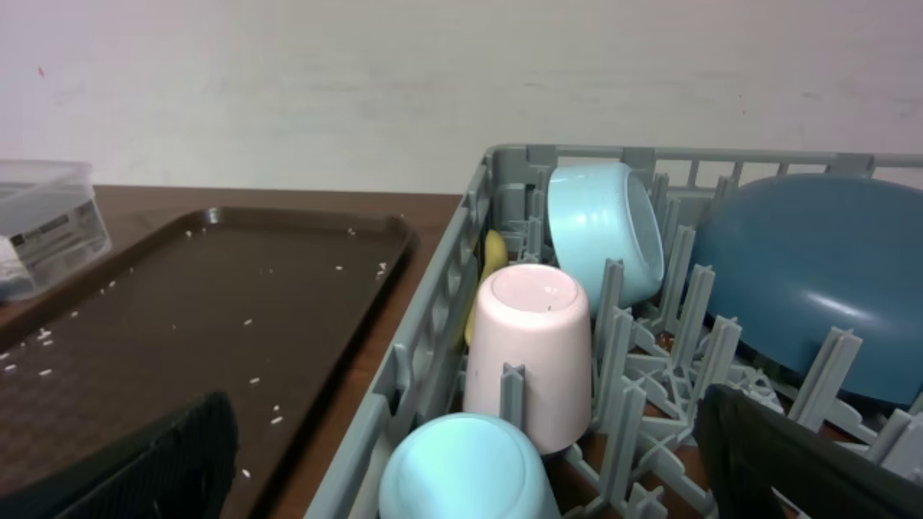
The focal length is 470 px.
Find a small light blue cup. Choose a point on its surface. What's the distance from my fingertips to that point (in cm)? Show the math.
Where the fingertips would meet: at (456, 429), depth ≈ 9.5 cm
Small light blue cup: at (463, 470), depth ≈ 15.5 cm
Ahead = object depth − fingertip depth = 15.5 − 9.5 = 6.0 cm
Right of the fingertips ≈ 0.2 cm
Down from the fingertips ≈ 3.6 cm
Distance = √(ahead² + right² + down²) = √(6.0² + 0.2² + 3.6²) = 7.0 cm
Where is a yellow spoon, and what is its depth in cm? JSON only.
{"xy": [495, 245], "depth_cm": 42.1}
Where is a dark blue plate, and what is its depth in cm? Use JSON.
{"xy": [809, 242], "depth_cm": 29.1}
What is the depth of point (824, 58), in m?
0.488
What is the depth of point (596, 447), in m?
0.278
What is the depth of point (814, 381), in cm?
24.5
